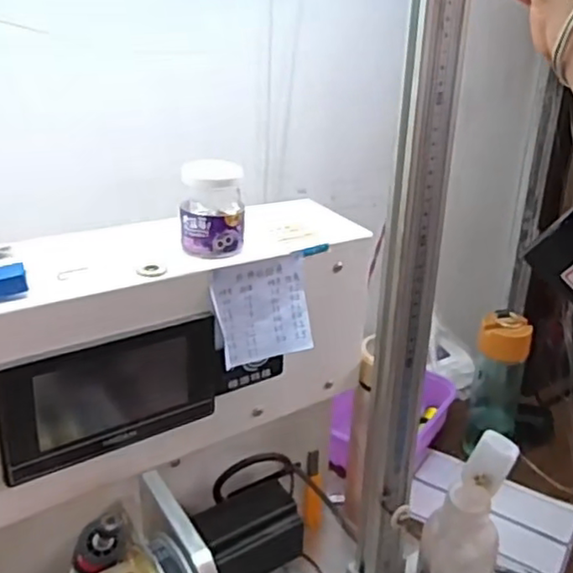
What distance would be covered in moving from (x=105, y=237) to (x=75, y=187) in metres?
0.255

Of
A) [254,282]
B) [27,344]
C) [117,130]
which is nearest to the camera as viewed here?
[27,344]

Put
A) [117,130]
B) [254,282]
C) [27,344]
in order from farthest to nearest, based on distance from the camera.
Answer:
[117,130], [254,282], [27,344]

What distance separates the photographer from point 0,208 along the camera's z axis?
674 millimetres

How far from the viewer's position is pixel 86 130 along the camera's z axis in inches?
27.61

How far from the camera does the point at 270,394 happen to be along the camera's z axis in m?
0.540

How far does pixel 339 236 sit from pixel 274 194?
1.032 feet

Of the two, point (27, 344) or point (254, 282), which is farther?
point (254, 282)

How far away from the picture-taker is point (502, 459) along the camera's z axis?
20.49 inches

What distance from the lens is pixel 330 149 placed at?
0.823 m

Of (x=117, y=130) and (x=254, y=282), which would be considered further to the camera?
(x=117, y=130)

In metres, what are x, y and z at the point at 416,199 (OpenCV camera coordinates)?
(0.091, -0.062, 0.423)

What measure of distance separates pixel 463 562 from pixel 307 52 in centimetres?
57.9

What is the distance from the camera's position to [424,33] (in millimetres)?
372

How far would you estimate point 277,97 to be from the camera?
76.5 cm

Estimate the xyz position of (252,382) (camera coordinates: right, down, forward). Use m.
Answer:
(-0.022, 0.071, 0.513)

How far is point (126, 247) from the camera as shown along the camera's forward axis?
1.537 feet

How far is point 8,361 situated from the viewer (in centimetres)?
41.1

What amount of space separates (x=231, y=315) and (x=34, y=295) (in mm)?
128

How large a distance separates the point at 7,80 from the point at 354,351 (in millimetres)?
422

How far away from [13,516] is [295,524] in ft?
0.700

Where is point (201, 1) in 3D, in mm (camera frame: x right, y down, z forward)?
(-89, -317, 693)
